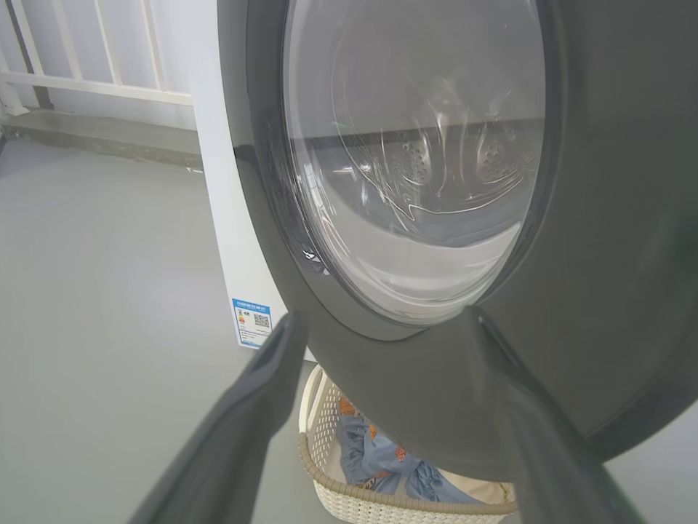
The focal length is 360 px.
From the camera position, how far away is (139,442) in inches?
21.62

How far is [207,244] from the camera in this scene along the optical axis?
40.30 inches

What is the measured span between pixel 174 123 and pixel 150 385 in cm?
126.9

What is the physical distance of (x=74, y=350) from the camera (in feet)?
2.288

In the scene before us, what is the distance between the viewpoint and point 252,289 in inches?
23.40

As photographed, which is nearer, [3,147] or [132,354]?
[132,354]

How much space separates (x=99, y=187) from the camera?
129.9 cm

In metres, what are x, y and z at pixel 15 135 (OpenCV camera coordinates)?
(-1.370, -0.520, 1.604)

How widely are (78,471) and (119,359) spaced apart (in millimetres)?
208

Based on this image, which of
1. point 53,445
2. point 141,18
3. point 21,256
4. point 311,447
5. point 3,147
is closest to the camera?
point 311,447

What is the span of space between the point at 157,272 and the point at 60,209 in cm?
50.8

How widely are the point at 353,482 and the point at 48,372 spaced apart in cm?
56.0

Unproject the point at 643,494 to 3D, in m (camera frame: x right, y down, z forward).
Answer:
(0.454, 0.360, 0.467)

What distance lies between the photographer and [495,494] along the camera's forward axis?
416 mm

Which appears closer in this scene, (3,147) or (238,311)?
(238,311)

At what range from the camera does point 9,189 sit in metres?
1.262

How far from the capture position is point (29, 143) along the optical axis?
163.4 cm

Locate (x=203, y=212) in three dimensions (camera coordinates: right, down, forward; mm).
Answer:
(-447, -152, 1177)

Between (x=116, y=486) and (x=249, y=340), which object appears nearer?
(x=116, y=486)

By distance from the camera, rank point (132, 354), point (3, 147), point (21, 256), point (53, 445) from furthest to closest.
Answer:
point (3, 147), point (21, 256), point (132, 354), point (53, 445)

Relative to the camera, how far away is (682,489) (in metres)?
0.470

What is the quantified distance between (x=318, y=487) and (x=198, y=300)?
1.795 ft

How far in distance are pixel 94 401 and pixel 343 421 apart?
1.339 feet
